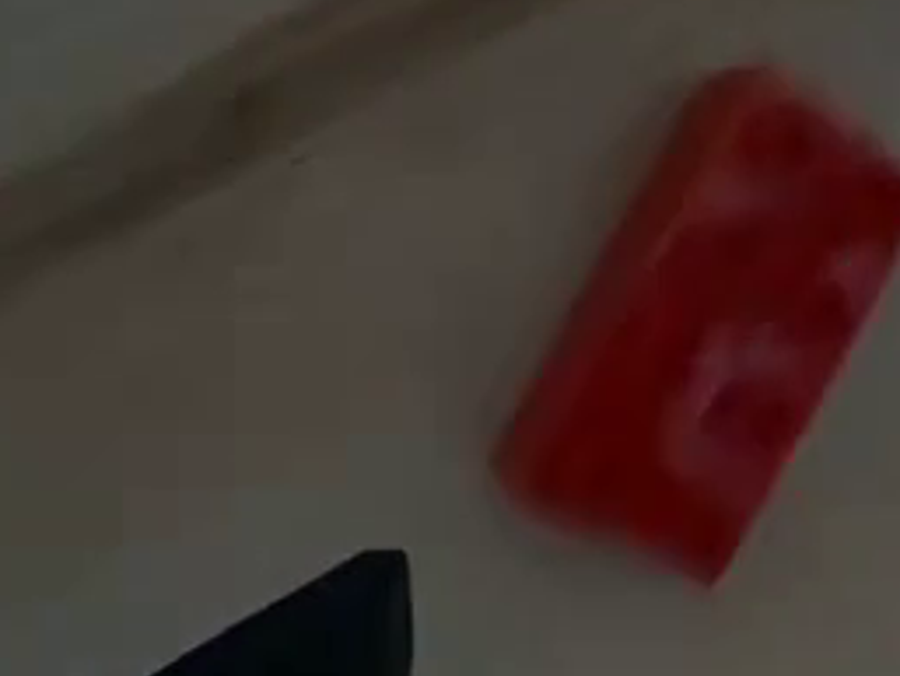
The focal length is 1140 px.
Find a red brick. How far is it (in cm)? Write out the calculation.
Position in the image: (712, 352)
Edges: (595, 535), (833, 110)
Span in pixels = √((833 − 595)² + (535 − 110)²) = 487 px
Physical span ≈ 6.4 cm
Distance = focal length × physical span / span in pixels = 1140 × 6.4 / 487 = 15.0 cm
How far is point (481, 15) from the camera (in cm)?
15.3
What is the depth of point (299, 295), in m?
0.153
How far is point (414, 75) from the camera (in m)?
0.152
